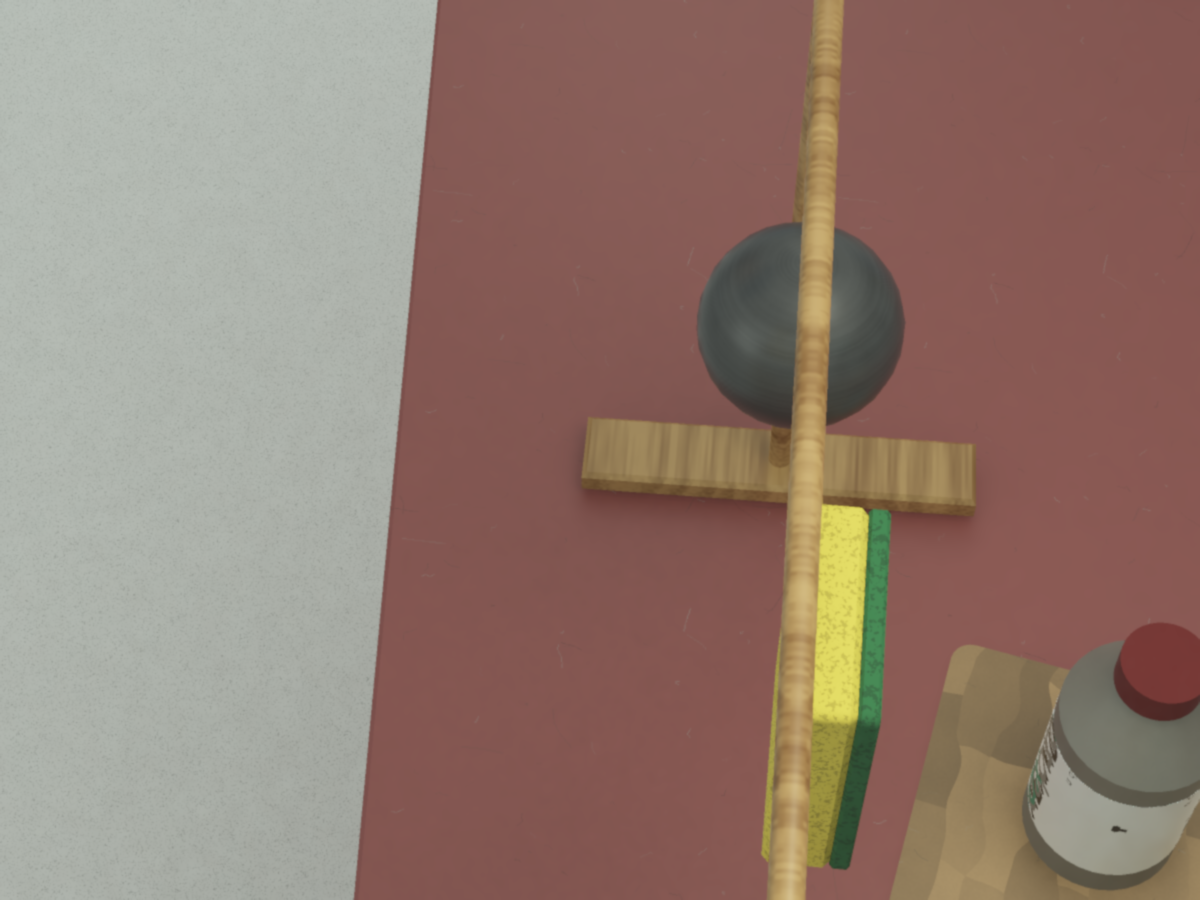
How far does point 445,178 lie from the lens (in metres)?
1.027

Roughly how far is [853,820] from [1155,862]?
23.5 cm

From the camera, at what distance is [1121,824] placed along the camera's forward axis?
0.789 metres

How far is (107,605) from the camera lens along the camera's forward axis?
1.785 metres

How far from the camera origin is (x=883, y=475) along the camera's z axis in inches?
36.34

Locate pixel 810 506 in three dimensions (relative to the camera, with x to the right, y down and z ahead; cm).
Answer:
(5.6, 1.5, 60.0)

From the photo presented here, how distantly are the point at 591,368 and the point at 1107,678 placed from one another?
0.290 m

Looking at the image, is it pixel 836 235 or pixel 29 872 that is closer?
pixel 836 235

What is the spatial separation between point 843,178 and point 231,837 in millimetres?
860

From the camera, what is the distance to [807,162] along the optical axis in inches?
26.25

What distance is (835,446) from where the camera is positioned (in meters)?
0.931

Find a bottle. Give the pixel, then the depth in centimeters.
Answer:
(1119,761), 76.4 centimeters

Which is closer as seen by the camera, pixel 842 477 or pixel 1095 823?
pixel 1095 823

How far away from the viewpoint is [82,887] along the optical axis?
1.657 metres

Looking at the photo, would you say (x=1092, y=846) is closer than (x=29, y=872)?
Yes

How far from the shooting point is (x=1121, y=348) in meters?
0.972

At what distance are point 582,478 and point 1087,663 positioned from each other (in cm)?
23.4

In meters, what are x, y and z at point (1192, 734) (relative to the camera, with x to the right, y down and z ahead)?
(0.198, 0.095, 0.760)
